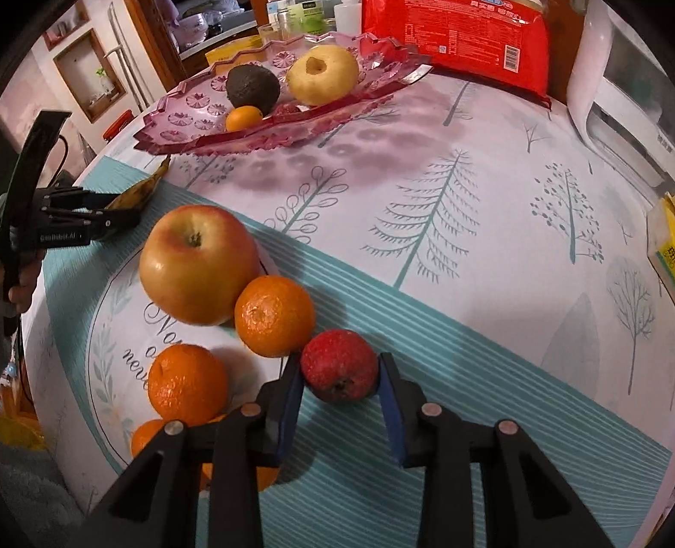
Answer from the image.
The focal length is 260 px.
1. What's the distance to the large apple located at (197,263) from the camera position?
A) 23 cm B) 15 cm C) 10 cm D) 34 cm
C
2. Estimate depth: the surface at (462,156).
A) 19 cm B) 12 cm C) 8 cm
A
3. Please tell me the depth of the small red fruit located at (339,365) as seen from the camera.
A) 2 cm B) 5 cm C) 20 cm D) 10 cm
D
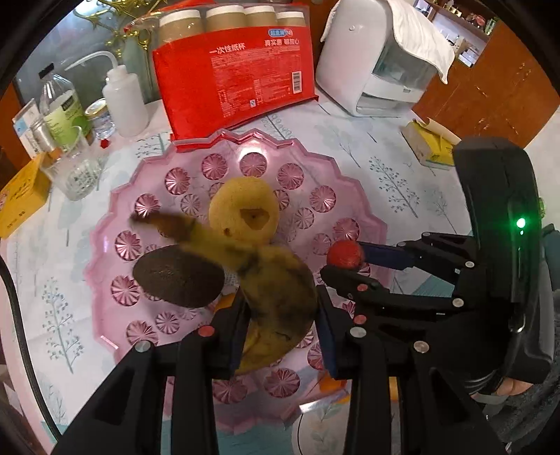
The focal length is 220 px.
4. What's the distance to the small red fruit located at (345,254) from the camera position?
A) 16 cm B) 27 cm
A
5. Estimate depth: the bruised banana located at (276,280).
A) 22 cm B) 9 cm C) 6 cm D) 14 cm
B
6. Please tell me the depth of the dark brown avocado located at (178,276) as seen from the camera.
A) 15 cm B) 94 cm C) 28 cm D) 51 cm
A
